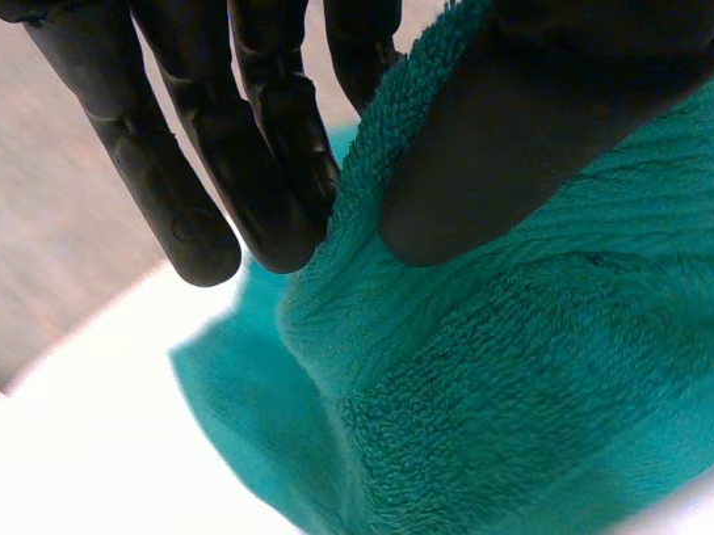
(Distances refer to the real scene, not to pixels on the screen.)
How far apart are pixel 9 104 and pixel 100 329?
0.254m

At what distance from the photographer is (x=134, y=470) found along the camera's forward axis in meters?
0.294

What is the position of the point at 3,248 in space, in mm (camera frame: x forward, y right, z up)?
(556, -392, 21)

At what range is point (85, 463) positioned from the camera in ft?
1.096

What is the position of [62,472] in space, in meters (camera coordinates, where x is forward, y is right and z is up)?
(0.344, -0.203, -0.142)

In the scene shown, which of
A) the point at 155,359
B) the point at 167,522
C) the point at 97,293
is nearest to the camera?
the point at 167,522

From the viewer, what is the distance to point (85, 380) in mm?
460

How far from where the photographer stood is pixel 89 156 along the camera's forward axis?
1.857 feet

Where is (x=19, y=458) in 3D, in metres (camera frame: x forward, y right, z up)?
(0.408, -0.277, -0.157)

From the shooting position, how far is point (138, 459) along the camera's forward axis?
0.301 metres

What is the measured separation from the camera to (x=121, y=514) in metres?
0.267

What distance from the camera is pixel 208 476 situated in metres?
0.253

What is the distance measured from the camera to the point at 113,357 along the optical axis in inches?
18.26

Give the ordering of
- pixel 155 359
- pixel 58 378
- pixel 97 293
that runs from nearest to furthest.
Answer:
pixel 155 359 → pixel 58 378 → pixel 97 293

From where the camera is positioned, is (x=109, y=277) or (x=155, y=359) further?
(x=109, y=277)

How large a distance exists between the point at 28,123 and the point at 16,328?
23.4 cm

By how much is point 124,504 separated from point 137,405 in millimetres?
94

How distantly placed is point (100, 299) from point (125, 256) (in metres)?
0.061

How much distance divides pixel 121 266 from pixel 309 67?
1.093ft

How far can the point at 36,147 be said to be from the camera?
0.543 metres

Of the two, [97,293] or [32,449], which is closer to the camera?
[32,449]

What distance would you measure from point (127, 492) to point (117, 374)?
6.57 inches

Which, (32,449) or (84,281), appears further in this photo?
(84,281)
